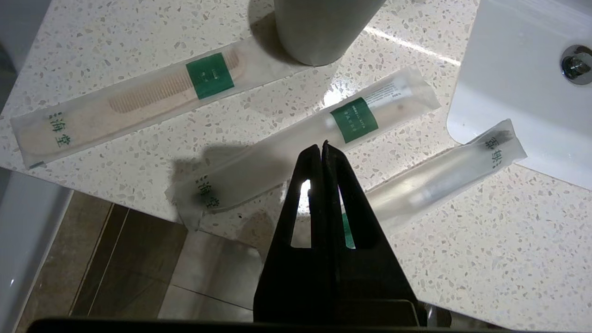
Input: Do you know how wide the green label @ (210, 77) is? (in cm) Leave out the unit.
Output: 3
